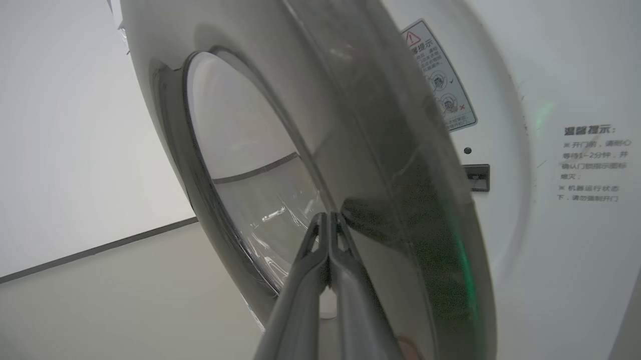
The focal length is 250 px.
Q: What is the depth value of the warning sticker at (440, 74), in millimetres?
A: It's about 168 millimeters away.
Q: The spot at (46, 57) — depth, in millimetres?
A: Maybe 958 millimeters.
Q: Report the depth value at the spot at (500, 231). In millimetres, please.
A: About 186 millimeters from the camera.
Q: I want to know how far the spot at (463, 50) is from the warning sticker at (440, 74). In millimetres, please.
A: Estimated: 19 millimeters.
Q: Give me the depth of the spot at (41, 173). In millimetres, please.
A: 1043 millimeters from the camera.
Q: Checking: how far is the spot at (212, 321) from my camera right now, in millimetres?
A: About 757 millimeters.
Q: hey which is further back, the spot at (536, 75) or the spot at (463, 50)
A: The spot at (463, 50), it's more distant.
Q: Camera-to-spot at (429, 58) range, in millimetres?
A: Looks like 169 millimeters.
